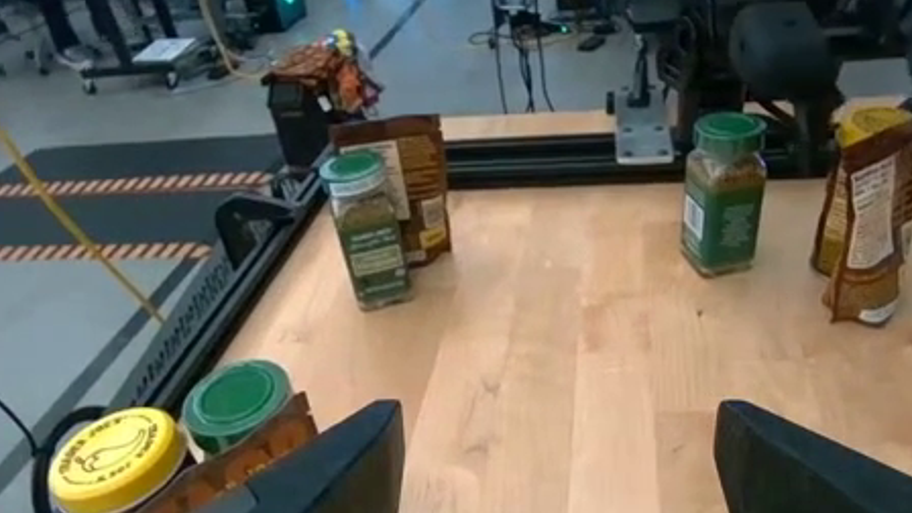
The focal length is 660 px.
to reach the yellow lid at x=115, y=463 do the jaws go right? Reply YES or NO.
NO
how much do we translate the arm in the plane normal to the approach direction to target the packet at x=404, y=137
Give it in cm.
left 7.9 centimetres, then up 2.0 centimetres
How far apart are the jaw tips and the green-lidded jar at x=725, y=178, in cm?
36.8 centimetres
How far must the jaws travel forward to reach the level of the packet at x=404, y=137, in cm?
39.0 centimetres
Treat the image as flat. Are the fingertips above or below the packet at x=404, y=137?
below
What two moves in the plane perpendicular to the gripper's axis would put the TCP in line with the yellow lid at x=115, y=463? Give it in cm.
left 15.8 centimetres, then down 8.0 centimetres
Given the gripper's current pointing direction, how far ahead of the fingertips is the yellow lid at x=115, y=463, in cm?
12.1 centimetres
